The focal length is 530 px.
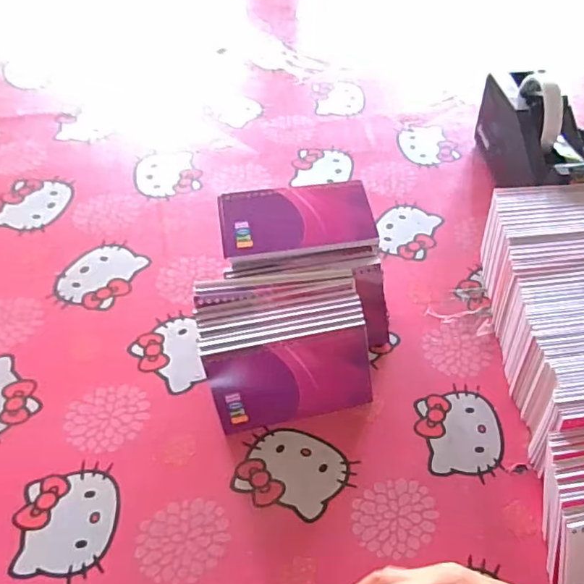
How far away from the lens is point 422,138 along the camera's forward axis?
2.295 feet

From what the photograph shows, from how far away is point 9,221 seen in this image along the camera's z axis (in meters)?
0.639

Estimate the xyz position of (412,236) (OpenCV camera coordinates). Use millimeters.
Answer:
(137, -61, 588)

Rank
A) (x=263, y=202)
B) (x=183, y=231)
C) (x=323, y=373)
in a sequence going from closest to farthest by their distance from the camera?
(x=323, y=373) < (x=263, y=202) < (x=183, y=231)

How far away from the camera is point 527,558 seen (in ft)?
1.166

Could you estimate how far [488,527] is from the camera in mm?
375

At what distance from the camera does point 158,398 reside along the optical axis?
0.483m

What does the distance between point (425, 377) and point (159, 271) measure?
292 mm

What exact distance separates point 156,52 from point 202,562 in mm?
727

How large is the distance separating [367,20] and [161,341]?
668 millimetres

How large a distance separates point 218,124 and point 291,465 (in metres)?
0.475

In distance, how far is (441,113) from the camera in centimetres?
72.9

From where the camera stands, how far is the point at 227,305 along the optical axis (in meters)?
0.447

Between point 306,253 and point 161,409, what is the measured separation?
184mm

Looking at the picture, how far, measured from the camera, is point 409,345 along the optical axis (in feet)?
1.617

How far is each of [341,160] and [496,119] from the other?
0.622 feet

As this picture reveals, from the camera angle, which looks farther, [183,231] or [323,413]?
[183,231]

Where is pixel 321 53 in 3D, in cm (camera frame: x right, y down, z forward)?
(5.3, -34.6, 84.6)

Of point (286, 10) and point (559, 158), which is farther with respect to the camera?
point (286, 10)

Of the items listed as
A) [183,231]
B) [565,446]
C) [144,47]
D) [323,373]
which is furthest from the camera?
[144,47]

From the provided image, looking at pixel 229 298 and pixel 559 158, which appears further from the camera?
pixel 559 158

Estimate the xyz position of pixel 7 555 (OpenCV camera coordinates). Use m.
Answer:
(-0.204, 0.195, 0.407)

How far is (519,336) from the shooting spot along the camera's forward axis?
1.393ft
